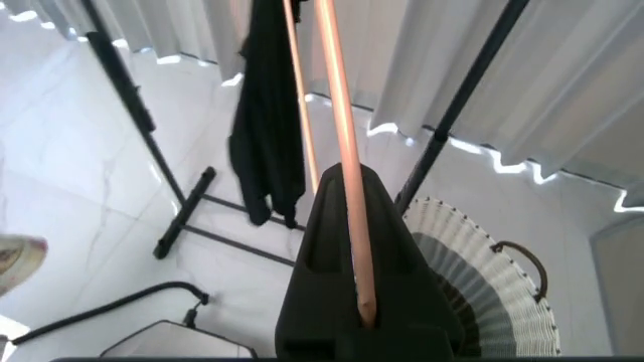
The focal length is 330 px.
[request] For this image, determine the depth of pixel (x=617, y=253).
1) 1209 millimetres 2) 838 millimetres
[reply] 1) 1209 millimetres
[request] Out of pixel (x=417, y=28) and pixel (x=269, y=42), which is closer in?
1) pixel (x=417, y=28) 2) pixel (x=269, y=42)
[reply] 2) pixel (x=269, y=42)
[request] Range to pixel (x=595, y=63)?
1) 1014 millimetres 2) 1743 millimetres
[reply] 1) 1014 millimetres
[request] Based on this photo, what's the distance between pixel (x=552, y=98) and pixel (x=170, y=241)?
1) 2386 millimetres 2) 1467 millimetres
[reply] 2) 1467 millimetres
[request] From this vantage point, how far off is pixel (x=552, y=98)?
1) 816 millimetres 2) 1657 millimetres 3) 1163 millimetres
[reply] 3) 1163 millimetres
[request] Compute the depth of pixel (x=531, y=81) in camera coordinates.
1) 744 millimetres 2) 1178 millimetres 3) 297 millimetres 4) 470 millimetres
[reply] 2) 1178 millimetres
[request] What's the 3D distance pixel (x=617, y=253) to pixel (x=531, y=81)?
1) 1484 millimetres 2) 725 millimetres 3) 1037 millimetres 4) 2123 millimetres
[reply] 2) 725 millimetres
